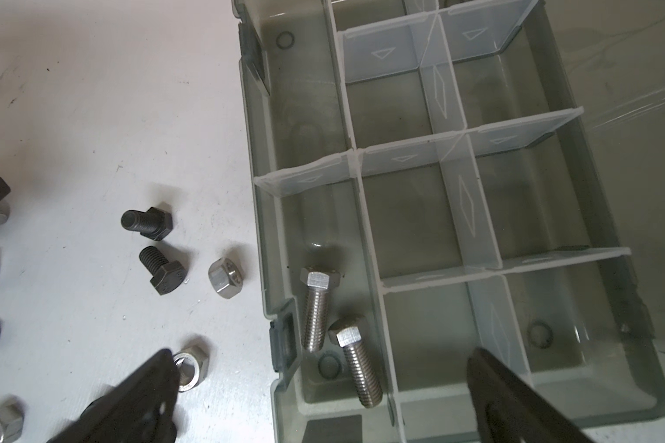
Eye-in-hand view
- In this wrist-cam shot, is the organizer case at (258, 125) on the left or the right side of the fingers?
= left
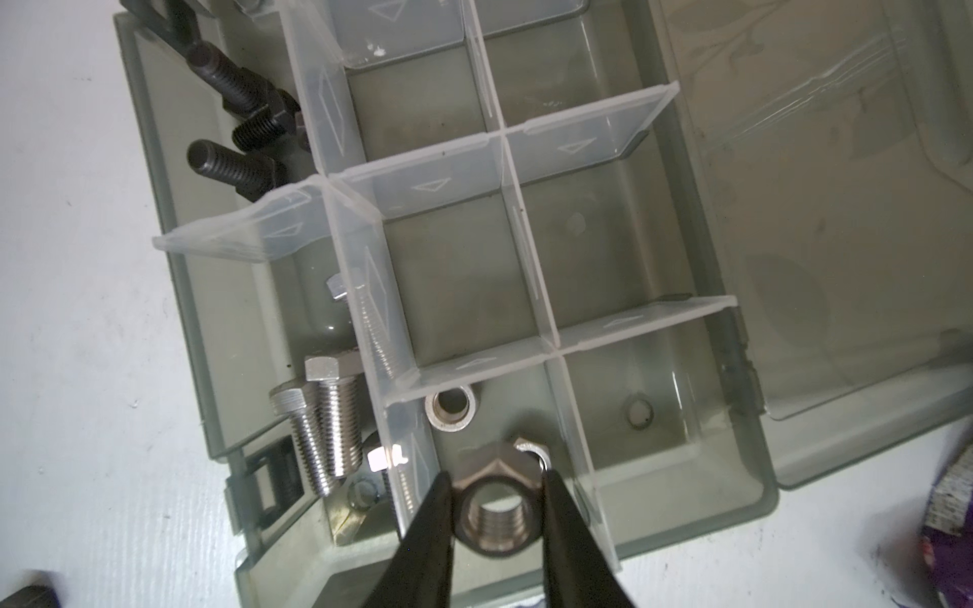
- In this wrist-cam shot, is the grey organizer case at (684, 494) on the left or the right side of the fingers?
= right
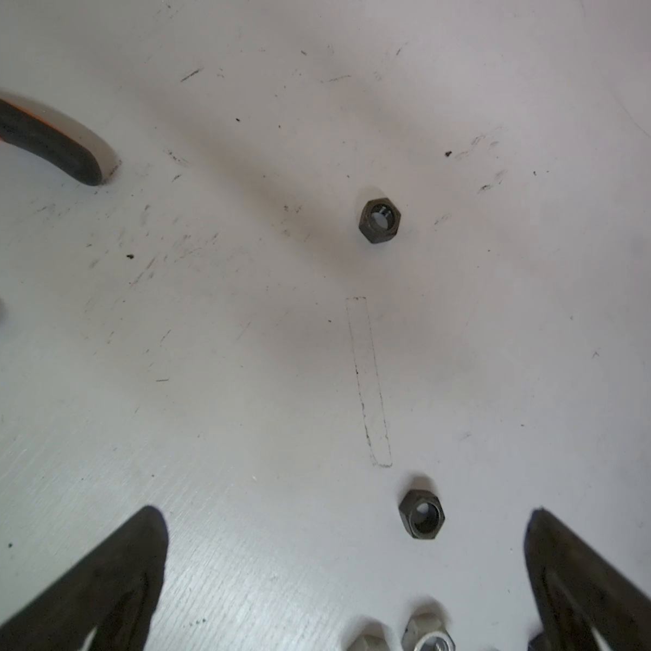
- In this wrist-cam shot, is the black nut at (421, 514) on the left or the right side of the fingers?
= right
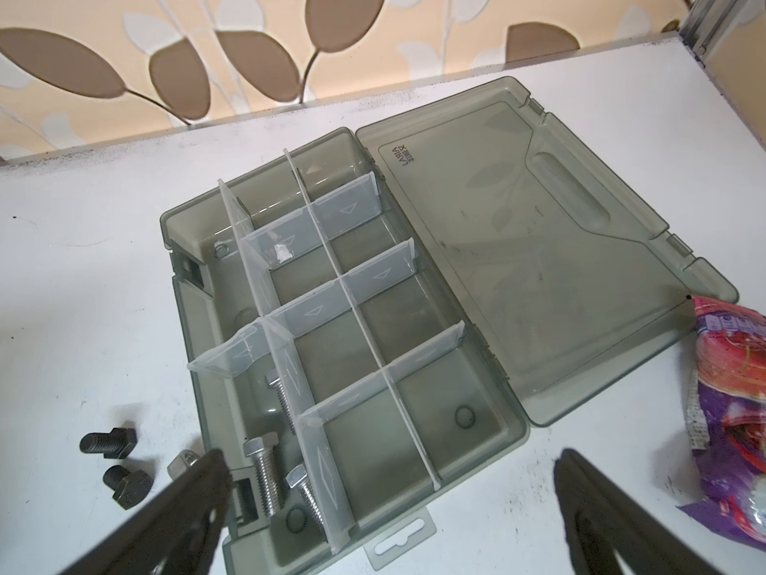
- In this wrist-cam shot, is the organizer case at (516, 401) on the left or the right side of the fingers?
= right
